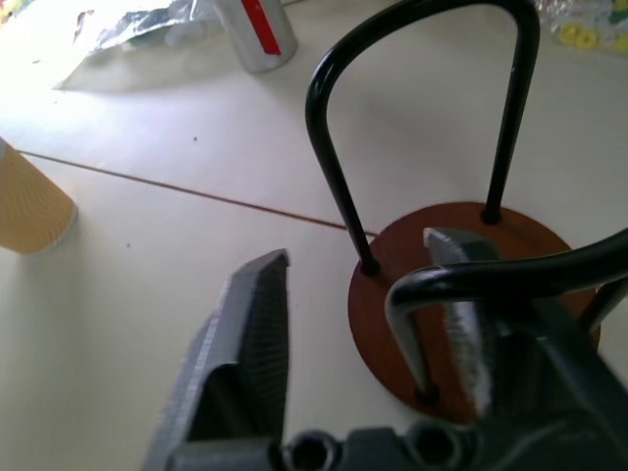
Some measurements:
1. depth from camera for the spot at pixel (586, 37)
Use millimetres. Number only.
228
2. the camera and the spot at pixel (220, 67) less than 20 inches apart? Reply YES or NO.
YES.
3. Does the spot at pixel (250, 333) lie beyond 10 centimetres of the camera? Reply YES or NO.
NO.
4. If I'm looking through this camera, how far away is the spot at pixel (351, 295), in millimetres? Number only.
184
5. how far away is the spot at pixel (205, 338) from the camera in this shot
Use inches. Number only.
2.6
